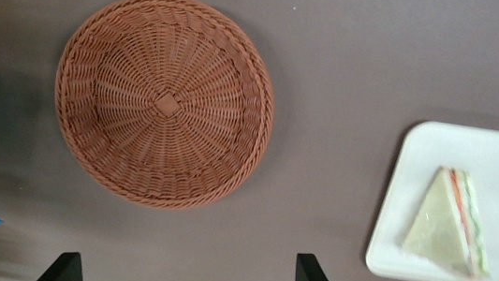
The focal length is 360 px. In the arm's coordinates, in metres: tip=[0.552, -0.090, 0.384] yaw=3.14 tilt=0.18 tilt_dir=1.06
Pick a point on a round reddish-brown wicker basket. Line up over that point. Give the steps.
Round reddish-brown wicker basket: pixel (165, 88)
Where the gripper would land: (230, 97)
Error right in the image ~ -0.093 m
Error up in the image ~ 0.013 m
Image right, in the arm's axes = (cos(yaw), sin(yaw)) = (cos(3.14), sin(3.14)) = (-1.000, 0.002)
Image up, in the arm's axes = (-sin(yaw), cos(yaw)) = (-0.002, -1.000)
Move = error right * image right + error up * image up = -0.093 * (-1.000, 0.002) + 0.013 * (-0.002, -1.000) = (0.093, -0.013) m
New position = tip + move = (0.552, -0.090) + (0.093, -0.013) = (0.645, -0.103) m
Distance to move = sqrt(0.093**2 + (-0.013)**2) = 0.094 m
Lined up to begin with (within 0.02 m)? 0.094 >= 0.02, so no
